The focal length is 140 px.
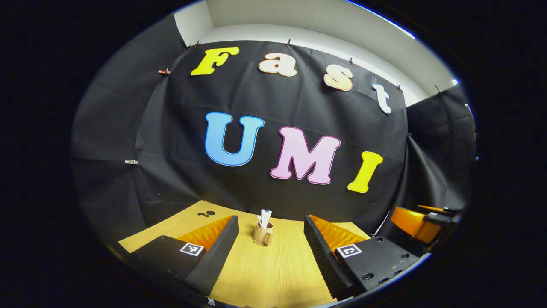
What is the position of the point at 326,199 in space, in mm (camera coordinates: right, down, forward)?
(331, 298, 762)

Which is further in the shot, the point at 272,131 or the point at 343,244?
the point at 272,131

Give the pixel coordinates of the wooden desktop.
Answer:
(273, 273)

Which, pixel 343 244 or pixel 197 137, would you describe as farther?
pixel 197 137

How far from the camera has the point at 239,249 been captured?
0.419 meters

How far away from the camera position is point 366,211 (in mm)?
751

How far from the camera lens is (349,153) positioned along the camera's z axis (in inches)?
28.31

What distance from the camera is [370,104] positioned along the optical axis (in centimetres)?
69.3

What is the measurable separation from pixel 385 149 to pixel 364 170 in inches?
9.57

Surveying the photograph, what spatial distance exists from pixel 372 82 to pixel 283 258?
1374mm

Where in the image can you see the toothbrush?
(259,220)

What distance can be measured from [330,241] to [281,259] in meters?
0.484

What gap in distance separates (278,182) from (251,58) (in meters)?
0.955

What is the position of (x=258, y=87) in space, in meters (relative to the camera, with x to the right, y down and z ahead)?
(-0.084, -0.474, 0.714)

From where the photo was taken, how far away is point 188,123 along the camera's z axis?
2.253ft

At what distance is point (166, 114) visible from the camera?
65.2cm

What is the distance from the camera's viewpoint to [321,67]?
71.6 cm

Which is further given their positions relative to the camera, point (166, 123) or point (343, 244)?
point (166, 123)

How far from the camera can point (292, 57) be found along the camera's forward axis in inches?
28.30
